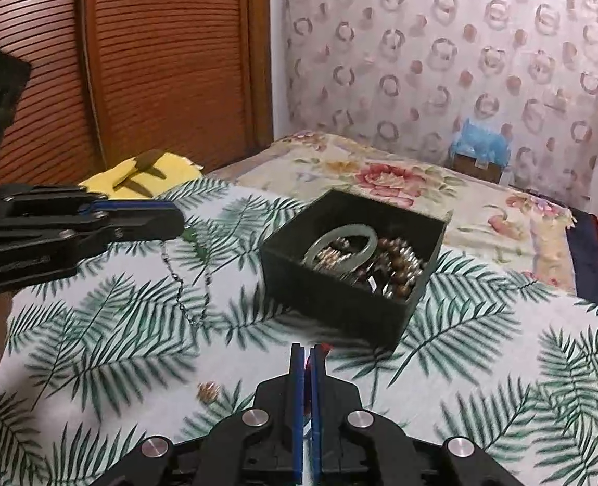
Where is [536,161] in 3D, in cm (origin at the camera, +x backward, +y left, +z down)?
(-155.2, -146.3, -55.6)

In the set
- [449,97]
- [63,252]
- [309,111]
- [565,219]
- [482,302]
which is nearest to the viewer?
[63,252]

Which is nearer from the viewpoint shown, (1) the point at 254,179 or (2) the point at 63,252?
(2) the point at 63,252

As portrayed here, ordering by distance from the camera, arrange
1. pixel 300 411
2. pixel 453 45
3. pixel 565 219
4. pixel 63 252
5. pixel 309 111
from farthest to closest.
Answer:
1. pixel 309 111
2. pixel 453 45
3. pixel 565 219
4. pixel 63 252
5. pixel 300 411

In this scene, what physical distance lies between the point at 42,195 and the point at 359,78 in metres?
2.161

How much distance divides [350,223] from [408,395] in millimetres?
194

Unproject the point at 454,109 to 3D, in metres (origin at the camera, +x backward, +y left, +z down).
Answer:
(-1.734, -0.963, -0.871)

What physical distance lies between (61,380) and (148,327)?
0.336 feet

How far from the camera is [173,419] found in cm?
19.1

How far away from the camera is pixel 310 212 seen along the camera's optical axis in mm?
314

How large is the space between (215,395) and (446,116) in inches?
81.97

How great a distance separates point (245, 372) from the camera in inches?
8.92

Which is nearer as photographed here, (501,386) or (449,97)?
(501,386)

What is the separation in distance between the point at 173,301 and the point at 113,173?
0.549 meters

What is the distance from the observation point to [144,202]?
0.545ft

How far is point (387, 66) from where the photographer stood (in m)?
1.796

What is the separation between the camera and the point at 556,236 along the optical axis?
0.882 m

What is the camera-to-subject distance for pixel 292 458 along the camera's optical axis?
64mm

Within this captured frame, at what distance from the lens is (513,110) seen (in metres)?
1.519

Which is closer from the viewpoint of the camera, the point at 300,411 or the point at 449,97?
the point at 300,411

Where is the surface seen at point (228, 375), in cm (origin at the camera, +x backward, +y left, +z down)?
(-22.4, 5.4, 9.9)

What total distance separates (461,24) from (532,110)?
2.180 feet

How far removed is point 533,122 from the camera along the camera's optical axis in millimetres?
1466
